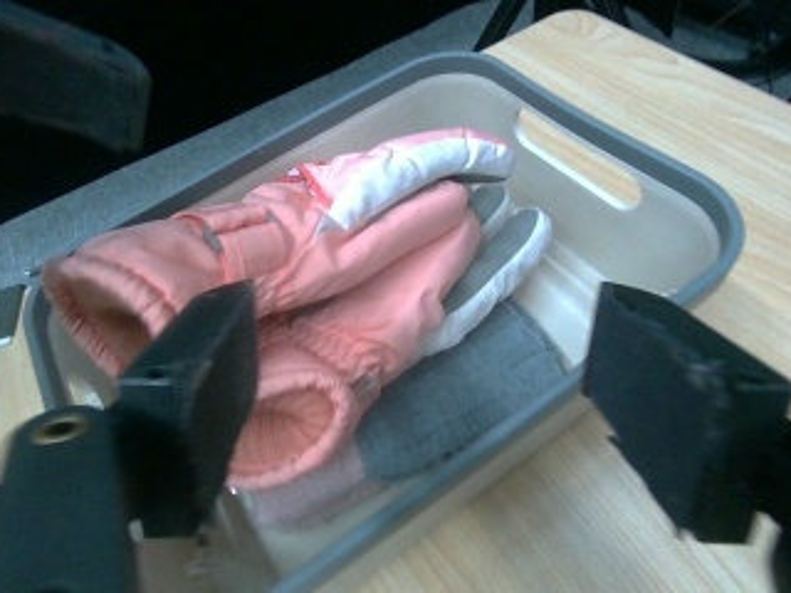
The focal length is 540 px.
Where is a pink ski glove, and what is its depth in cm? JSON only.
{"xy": [270, 238], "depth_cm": 18.5}
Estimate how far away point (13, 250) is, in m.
1.212
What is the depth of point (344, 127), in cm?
29.7
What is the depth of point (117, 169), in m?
1.279
